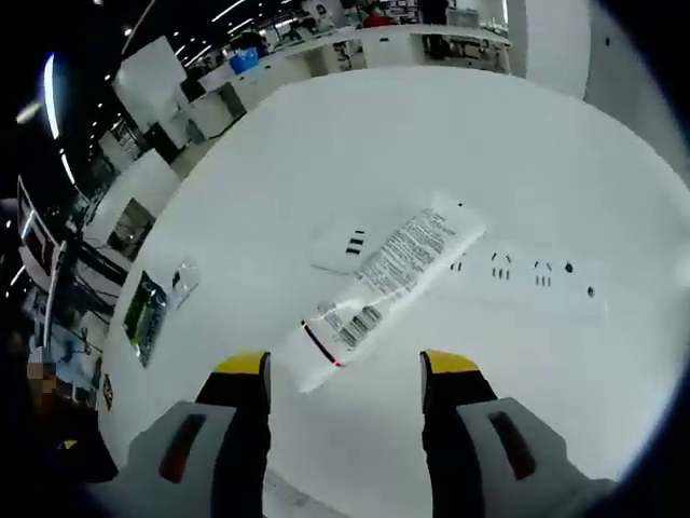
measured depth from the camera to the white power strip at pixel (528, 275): 13.9 cm
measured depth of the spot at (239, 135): 43.9 cm
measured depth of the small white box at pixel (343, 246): 20.1 cm
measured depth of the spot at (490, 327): 13.3 cm
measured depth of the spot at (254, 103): 207.9 cm
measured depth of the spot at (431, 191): 20.6 cm
